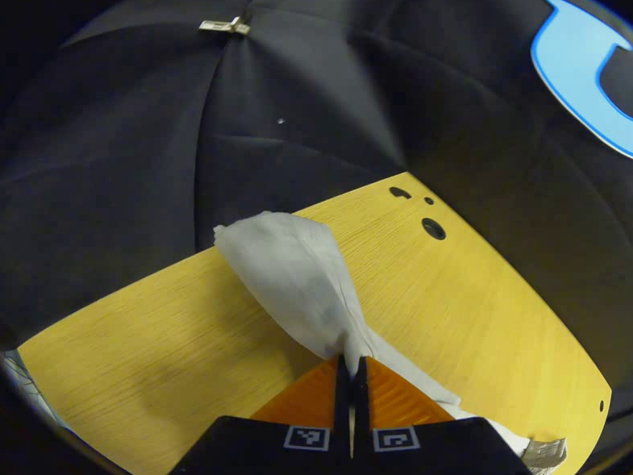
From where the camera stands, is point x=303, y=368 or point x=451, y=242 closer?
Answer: point x=303, y=368
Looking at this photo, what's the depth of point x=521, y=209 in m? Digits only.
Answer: 0.350
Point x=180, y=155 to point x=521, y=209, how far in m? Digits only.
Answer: 0.628
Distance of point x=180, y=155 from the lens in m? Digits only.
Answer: 0.407
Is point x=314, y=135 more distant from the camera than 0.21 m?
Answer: yes
